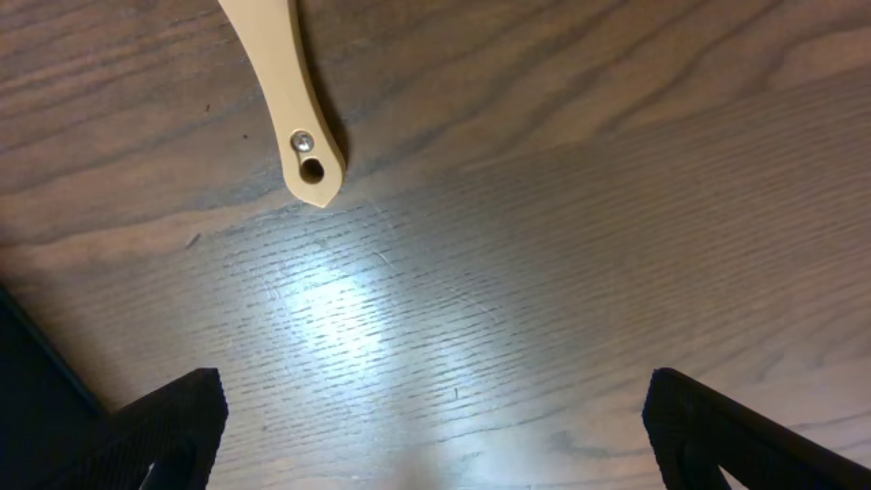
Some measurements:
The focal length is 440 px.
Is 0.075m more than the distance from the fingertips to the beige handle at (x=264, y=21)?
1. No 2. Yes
1
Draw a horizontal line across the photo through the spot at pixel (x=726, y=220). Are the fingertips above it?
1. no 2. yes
1
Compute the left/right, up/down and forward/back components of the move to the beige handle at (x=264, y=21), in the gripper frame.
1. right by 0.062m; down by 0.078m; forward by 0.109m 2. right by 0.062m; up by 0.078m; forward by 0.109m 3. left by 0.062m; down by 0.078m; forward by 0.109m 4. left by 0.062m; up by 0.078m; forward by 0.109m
4
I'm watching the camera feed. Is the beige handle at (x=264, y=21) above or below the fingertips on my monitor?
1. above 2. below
1
